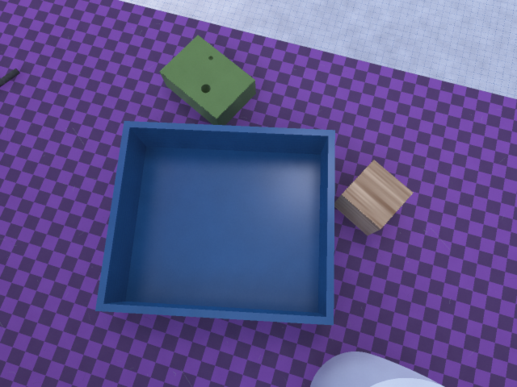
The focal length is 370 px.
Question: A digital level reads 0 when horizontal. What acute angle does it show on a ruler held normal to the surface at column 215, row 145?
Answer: about 1 degree

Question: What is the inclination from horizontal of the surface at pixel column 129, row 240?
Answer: about 89 degrees

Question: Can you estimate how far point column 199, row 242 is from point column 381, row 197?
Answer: about 6 inches

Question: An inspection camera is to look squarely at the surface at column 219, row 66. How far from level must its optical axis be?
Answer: about 90 degrees

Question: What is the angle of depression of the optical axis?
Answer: about 76 degrees

